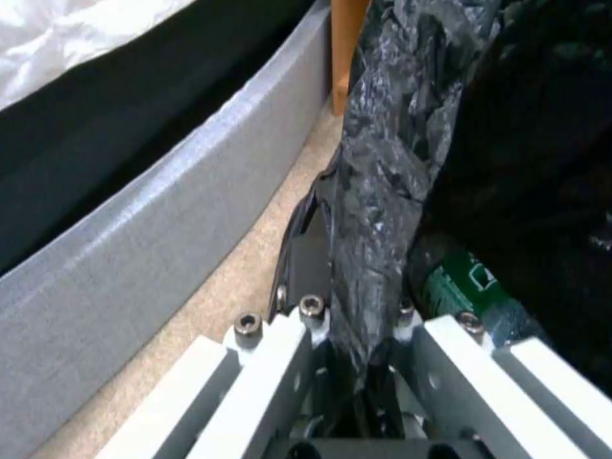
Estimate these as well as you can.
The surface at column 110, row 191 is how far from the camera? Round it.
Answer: 44 cm
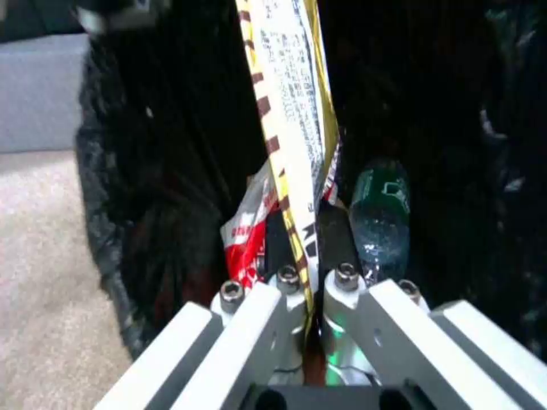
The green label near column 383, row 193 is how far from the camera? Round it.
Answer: 25 cm
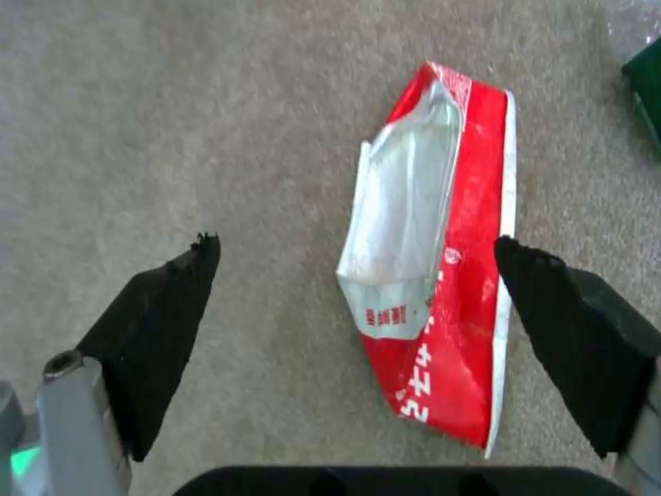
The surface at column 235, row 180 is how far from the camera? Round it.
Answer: 23 cm
